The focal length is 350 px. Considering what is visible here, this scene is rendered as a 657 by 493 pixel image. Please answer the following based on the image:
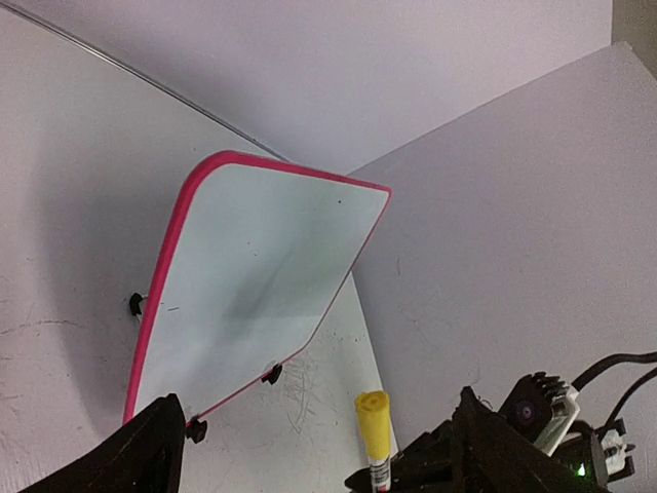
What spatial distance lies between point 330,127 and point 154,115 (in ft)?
1.354

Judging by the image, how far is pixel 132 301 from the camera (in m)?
0.343

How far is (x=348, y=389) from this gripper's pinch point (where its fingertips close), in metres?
0.595

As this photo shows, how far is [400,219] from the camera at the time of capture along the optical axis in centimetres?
86.4

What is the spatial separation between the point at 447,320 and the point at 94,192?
0.720 meters

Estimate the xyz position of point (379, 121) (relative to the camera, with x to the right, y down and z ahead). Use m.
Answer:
(0.143, -0.284, 0.799)

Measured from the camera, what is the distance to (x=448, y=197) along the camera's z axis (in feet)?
2.671

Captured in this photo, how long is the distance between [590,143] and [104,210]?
96.4 centimetres

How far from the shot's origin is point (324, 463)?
48.8 cm

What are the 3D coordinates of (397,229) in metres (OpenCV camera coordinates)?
(0.195, -0.027, 0.861)

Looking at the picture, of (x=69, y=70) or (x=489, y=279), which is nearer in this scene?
(x=69, y=70)

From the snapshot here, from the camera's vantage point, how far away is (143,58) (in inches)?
19.24

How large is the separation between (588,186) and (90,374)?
0.942 meters

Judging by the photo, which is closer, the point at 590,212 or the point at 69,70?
the point at 69,70

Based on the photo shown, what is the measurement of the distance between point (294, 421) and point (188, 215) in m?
0.425

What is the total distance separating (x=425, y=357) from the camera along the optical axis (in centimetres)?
74.8

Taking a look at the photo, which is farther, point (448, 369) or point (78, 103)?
point (448, 369)

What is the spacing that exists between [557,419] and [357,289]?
0.736 meters

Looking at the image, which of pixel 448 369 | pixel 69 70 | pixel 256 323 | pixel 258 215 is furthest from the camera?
pixel 448 369

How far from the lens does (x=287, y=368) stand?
52.2 cm

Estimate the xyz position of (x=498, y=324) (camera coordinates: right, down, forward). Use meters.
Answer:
(0.391, 0.183, 0.683)

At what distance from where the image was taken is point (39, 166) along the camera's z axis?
295 millimetres

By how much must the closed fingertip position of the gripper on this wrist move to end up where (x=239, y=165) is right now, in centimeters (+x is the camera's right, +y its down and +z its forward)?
(-4.3, -9.1, 8.5)

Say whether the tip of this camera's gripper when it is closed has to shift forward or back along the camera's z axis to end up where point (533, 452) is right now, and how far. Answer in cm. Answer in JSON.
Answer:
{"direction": "back", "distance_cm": 3.4}

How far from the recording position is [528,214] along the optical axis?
2.295 ft

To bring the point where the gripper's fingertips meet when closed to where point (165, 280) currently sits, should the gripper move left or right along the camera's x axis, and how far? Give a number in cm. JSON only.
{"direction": "left", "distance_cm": 8.3}

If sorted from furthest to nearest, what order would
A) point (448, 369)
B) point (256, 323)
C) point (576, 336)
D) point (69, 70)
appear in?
point (448, 369) > point (576, 336) > point (69, 70) > point (256, 323)
